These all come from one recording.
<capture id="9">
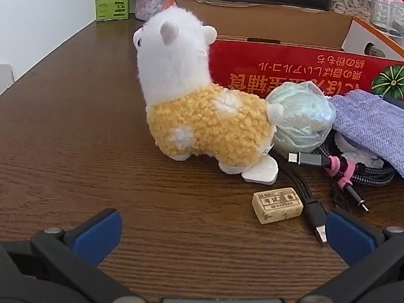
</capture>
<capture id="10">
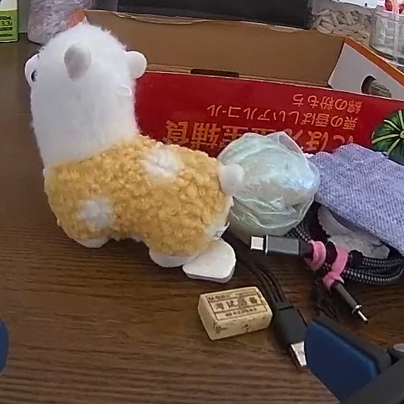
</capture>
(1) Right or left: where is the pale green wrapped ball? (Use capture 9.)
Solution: right
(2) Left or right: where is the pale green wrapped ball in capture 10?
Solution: right
